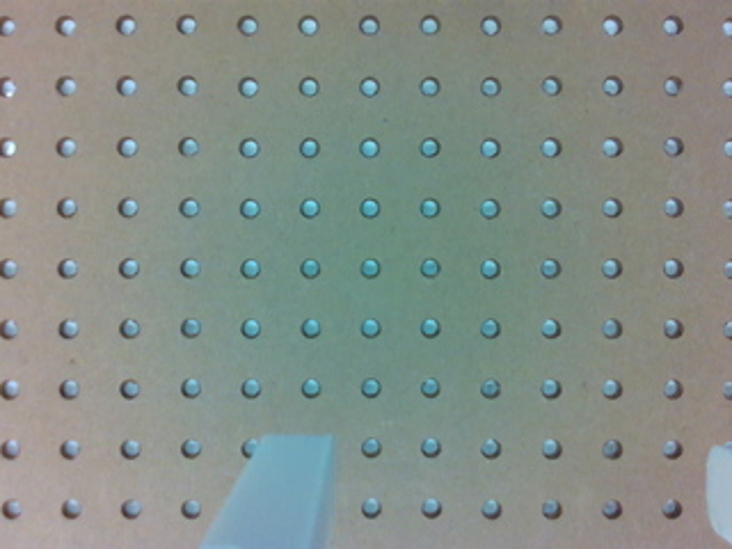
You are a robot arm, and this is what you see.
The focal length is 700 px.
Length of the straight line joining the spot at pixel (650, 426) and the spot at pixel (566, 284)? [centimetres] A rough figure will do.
7
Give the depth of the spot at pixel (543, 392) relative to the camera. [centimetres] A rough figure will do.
30
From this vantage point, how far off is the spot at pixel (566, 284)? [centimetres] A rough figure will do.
30
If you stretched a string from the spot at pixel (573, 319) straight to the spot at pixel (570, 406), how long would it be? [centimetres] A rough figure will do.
4
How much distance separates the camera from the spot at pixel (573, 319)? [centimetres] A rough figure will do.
30
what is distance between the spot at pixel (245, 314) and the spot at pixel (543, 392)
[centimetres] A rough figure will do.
13
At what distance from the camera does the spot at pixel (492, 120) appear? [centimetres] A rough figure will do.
30
